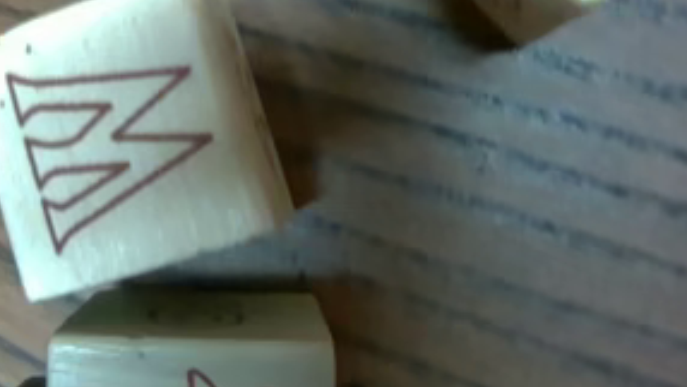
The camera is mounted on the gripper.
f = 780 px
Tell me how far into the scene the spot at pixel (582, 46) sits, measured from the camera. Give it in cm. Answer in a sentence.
In this image, the depth of the spot at pixel (582, 46) is roughly 10.9 centimetres.
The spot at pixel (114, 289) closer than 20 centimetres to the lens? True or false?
true
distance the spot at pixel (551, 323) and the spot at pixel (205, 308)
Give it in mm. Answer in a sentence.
The distance of the spot at pixel (551, 323) from the spot at pixel (205, 308) is about 46 millimetres.
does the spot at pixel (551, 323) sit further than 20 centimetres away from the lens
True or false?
false
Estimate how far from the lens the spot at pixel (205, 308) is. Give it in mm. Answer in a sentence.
The depth of the spot at pixel (205, 308) is 96 millimetres.
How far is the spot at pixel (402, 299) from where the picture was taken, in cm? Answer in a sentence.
From the viewpoint of this photo, the spot at pixel (402, 299) is 11.1 centimetres away.
